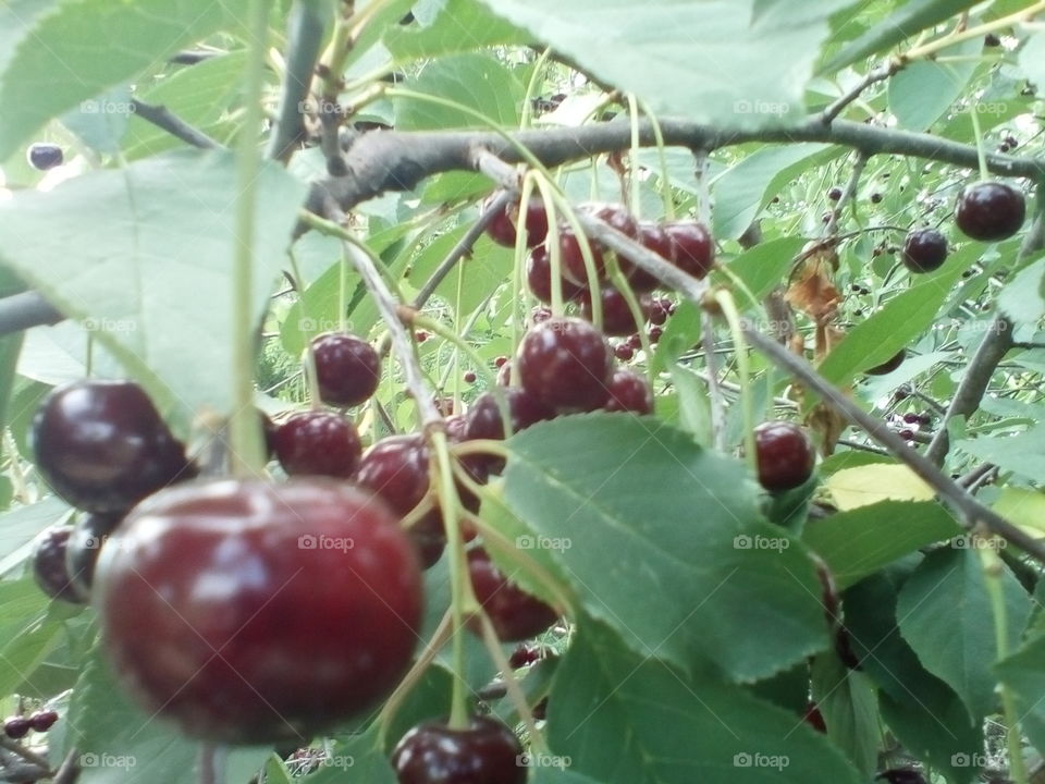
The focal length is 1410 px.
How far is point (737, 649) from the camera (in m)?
0.247
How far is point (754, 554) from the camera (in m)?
0.243
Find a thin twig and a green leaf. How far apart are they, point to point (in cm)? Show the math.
Thin twig: at (173, 124), depth ≈ 29.8 cm
Green leaf: at (665, 542), depth ≈ 24.5 cm
Gap across the image ≈ 12.9 cm
Depth gap = 29.8 − 24.5 = 5.3 cm
Distance = √(gap across the image² + depth gap²) = √(12.9² + 5.3²) = 13.9 cm
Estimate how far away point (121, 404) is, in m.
0.260
